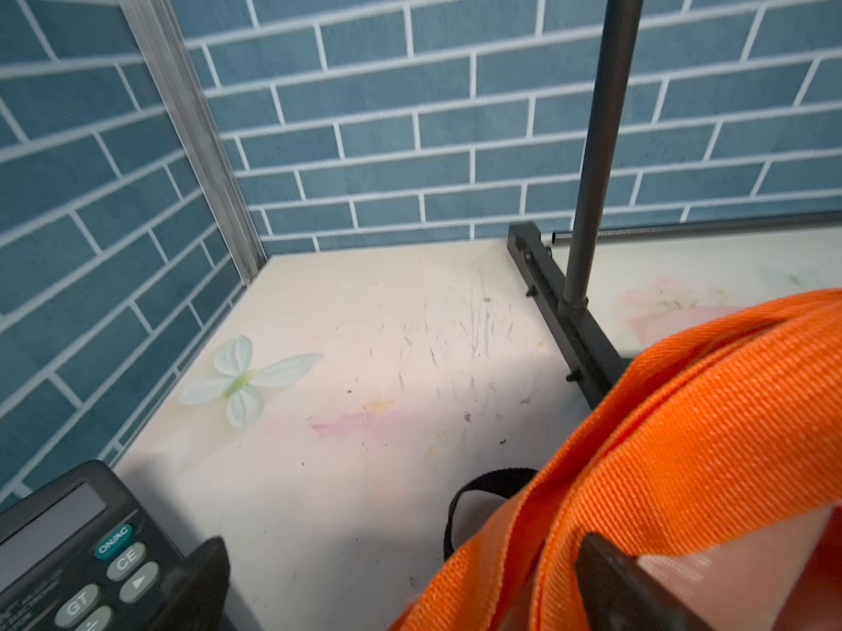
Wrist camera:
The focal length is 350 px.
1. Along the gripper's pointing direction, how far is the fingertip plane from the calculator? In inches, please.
Something like 1.7 in.
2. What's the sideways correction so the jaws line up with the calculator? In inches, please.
Approximately 6.3 in left.
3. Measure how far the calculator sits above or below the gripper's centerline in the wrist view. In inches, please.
Jog 3.1 in down.
